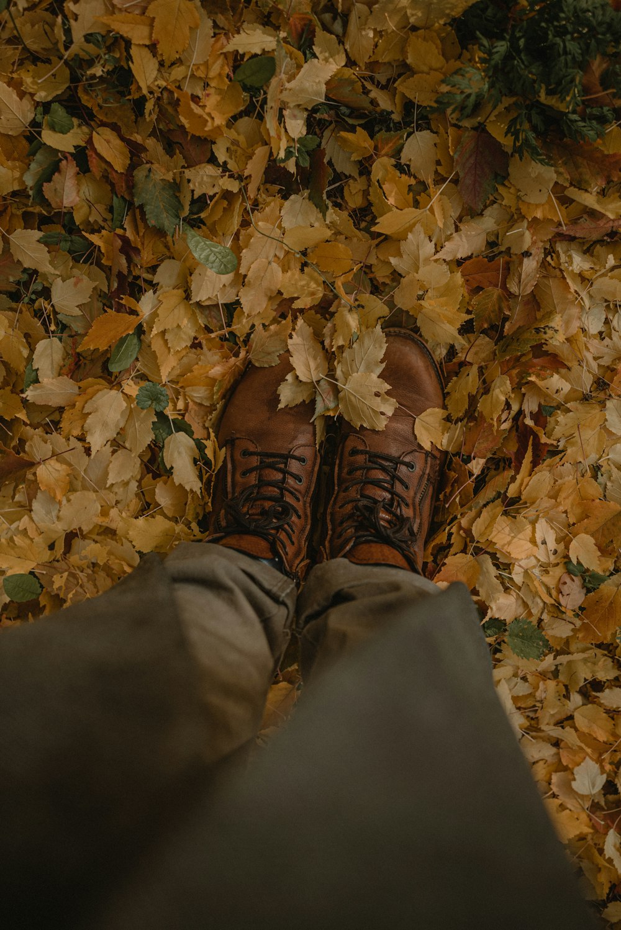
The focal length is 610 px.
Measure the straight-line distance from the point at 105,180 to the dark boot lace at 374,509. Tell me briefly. Close to 39.7 cm.
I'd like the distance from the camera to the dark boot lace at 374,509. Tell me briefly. Maybe 57.7 cm.
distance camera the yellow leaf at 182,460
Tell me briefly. Looks like 59.1 cm.
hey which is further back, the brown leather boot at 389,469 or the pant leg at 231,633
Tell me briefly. The brown leather boot is the farther one.
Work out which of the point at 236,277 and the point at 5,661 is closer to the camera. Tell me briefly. Going with the point at 5,661.
